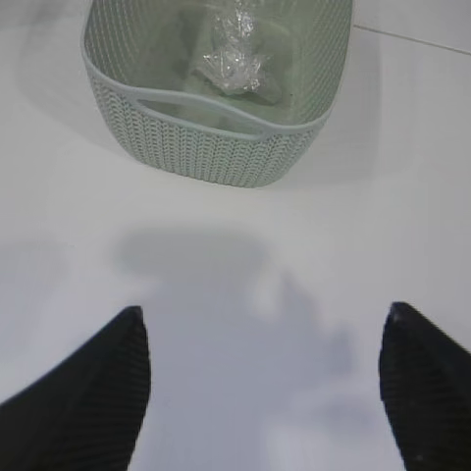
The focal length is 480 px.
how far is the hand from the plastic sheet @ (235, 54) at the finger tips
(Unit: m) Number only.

0.273

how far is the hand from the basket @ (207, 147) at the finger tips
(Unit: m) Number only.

0.184

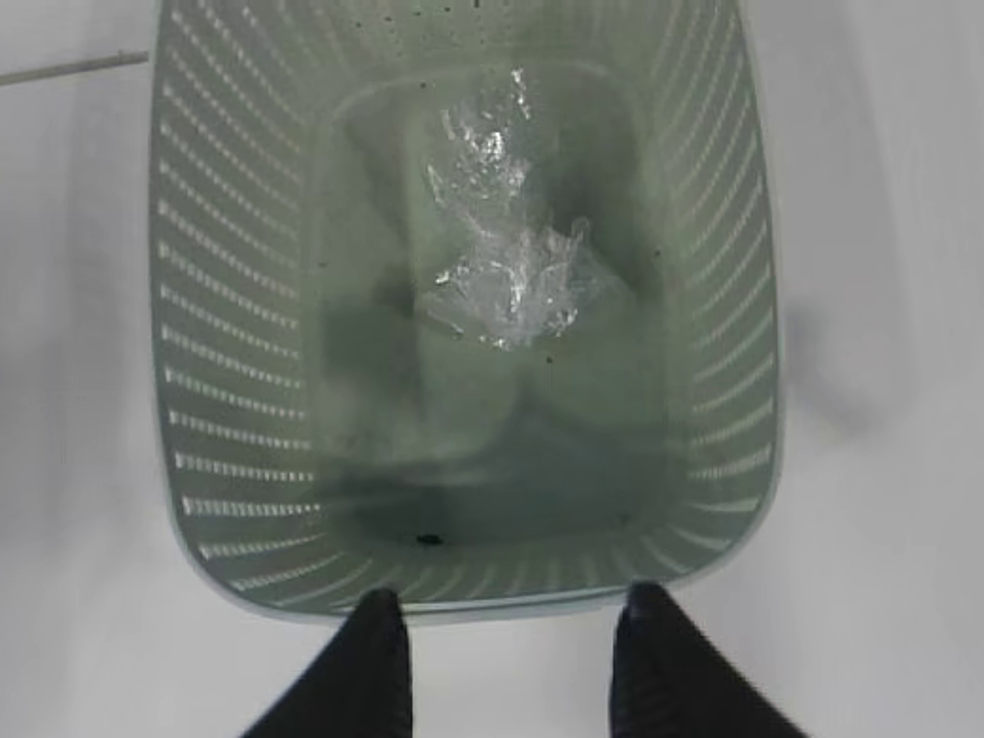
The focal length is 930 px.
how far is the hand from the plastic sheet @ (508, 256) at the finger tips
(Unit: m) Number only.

0.177

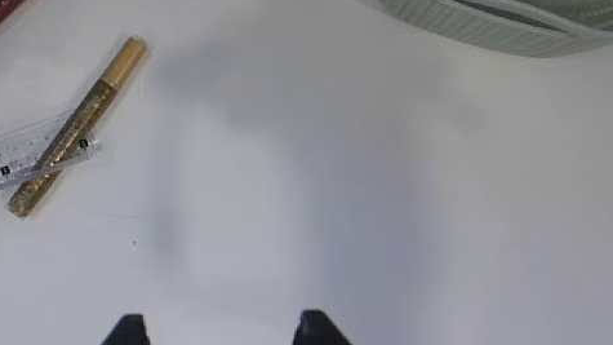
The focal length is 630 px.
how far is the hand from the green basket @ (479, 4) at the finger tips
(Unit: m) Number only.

0.254

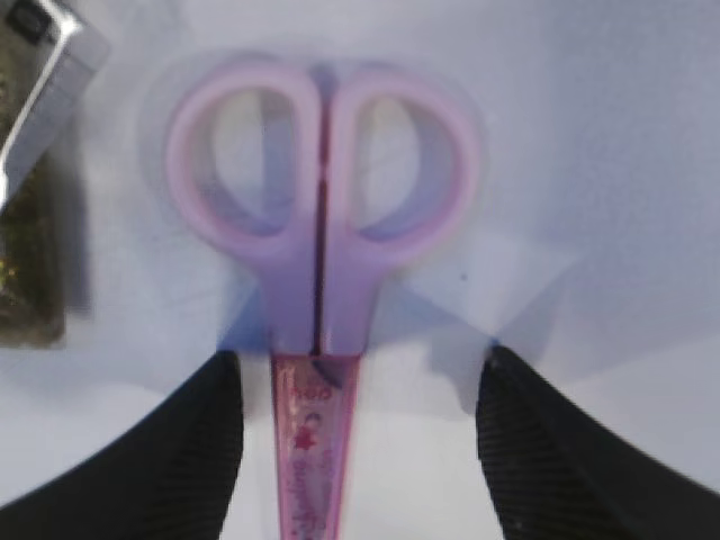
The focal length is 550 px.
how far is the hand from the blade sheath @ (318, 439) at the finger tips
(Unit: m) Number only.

0.018

